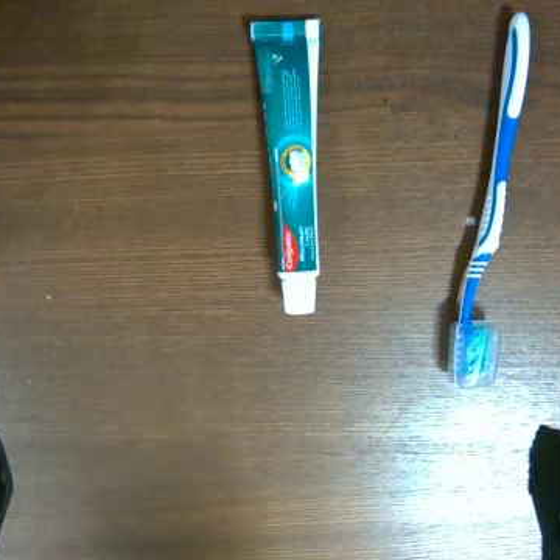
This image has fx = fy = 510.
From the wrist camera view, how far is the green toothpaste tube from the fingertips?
21.7 cm.
